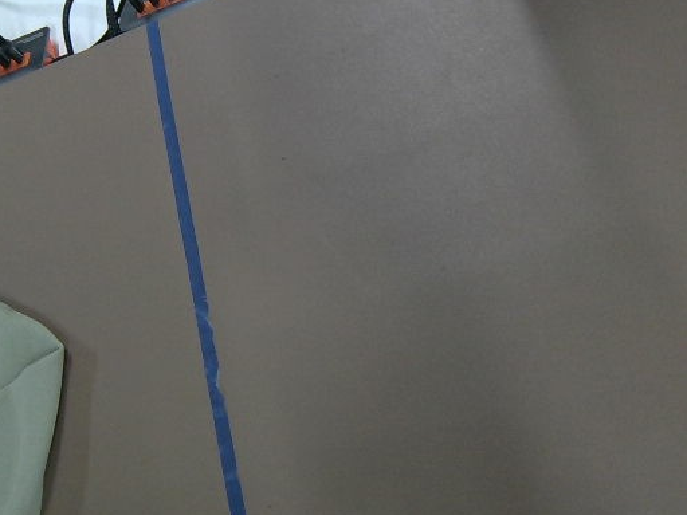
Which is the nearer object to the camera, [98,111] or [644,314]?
[644,314]

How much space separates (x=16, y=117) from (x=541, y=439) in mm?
428

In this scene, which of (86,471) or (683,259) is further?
(86,471)

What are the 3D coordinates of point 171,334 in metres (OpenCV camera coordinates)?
(-0.113, 0.050, 0.402)

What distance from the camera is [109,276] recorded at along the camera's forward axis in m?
0.420

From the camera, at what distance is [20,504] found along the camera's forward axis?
38.9cm

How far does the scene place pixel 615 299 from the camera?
1.133 feet

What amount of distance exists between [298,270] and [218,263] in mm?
56

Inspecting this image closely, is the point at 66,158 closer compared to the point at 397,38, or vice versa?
the point at 397,38

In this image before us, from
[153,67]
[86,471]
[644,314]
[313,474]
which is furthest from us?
[153,67]

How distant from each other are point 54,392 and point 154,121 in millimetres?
196

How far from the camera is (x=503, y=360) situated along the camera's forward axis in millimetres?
353

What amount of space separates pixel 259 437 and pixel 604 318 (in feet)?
0.688

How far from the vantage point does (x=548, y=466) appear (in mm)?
339

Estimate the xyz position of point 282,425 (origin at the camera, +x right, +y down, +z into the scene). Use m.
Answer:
(-0.037, 0.101, 0.376)

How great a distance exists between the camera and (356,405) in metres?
0.368

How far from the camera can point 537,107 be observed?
0.372 metres

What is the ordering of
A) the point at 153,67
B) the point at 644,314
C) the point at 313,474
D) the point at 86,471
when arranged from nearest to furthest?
the point at 644,314, the point at 313,474, the point at 86,471, the point at 153,67

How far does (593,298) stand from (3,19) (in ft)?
2.016

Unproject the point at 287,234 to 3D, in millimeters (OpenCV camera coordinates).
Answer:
(-36, -15, 396)

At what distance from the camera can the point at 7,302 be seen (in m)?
0.436

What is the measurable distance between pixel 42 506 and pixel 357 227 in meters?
0.275

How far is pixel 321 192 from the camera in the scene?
0.395 metres
